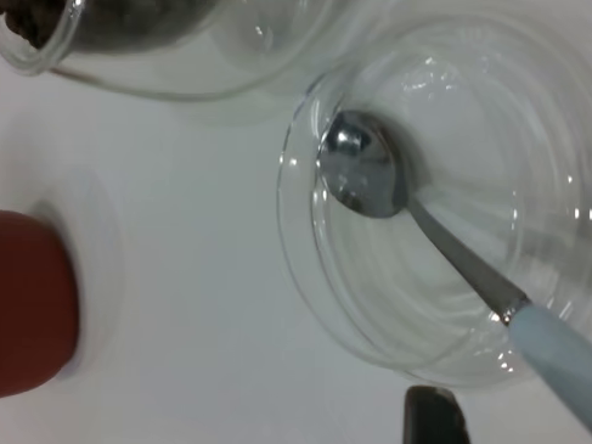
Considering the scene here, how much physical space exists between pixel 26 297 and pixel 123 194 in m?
0.072

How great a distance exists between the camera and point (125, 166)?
311mm

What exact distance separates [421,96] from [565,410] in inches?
3.19

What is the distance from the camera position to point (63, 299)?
350mm

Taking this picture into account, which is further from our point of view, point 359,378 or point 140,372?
point 140,372

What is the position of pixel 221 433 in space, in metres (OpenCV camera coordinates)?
(-0.027, 0.078, 0.270)

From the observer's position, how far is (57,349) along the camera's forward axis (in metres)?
0.354

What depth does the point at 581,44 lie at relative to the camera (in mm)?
153

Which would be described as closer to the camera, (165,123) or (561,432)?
(561,432)

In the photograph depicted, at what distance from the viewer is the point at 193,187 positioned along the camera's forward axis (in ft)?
0.892

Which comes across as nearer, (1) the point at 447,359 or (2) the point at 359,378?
(1) the point at 447,359

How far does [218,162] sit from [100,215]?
9.9 centimetres

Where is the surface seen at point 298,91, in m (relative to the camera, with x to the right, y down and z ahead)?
(0.001, -0.039, 0.222)

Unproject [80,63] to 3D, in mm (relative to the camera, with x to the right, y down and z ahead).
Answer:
(-97, -71, 336)

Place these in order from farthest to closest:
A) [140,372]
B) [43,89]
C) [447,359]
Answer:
[43,89]
[140,372]
[447,359]

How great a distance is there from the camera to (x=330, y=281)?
0.715ft

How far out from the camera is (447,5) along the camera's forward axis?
17.8 cm

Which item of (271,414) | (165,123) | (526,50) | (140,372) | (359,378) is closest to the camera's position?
(526,50)

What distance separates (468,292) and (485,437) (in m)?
0.035

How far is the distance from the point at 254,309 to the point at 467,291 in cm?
8.9

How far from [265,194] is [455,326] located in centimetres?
8.2

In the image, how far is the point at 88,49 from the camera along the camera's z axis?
0.180 metres

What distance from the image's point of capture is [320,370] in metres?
0.225
